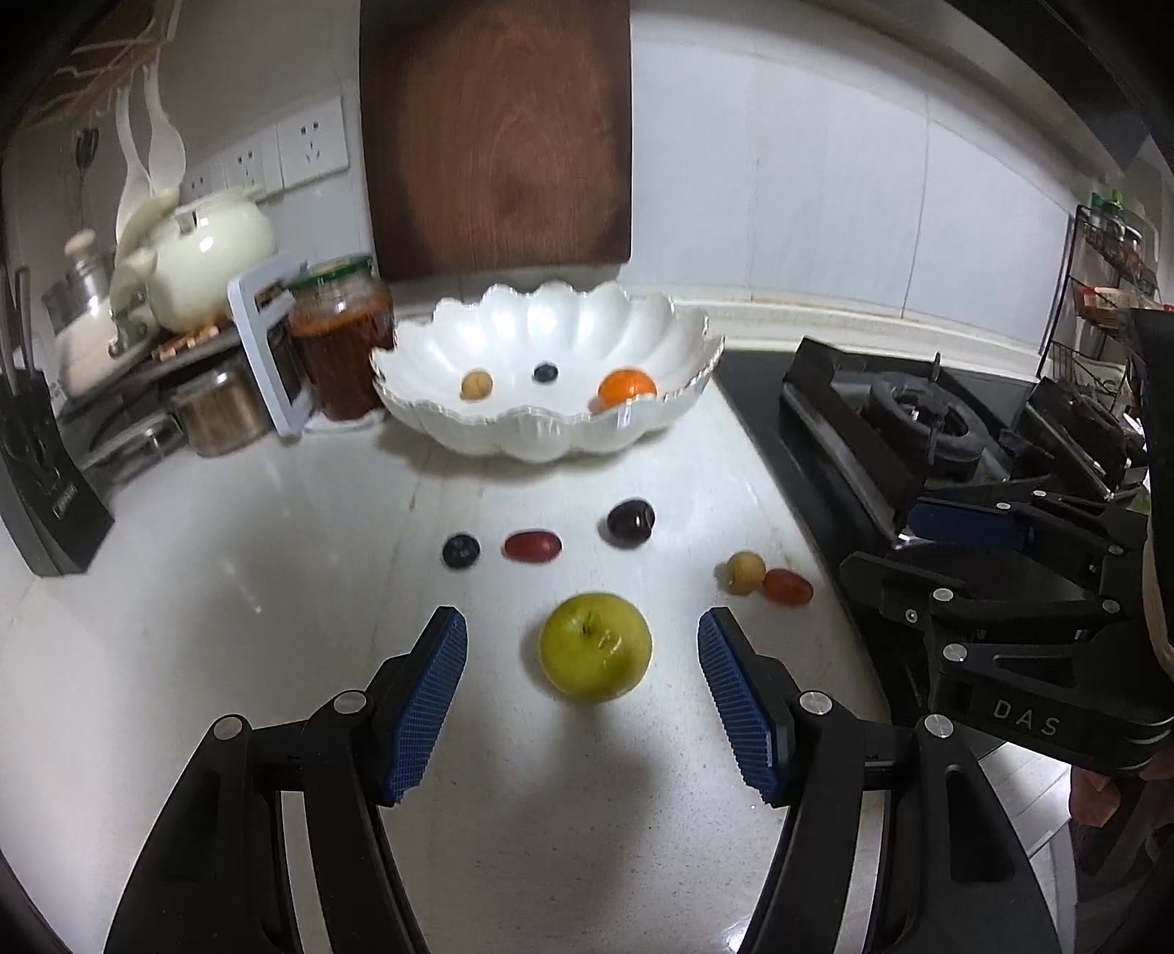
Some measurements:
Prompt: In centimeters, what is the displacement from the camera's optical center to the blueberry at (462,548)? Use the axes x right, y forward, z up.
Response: (-6.8, 25.2, -2.8)

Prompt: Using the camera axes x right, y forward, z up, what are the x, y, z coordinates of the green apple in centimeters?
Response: (0.6, 17.3, -5.6)

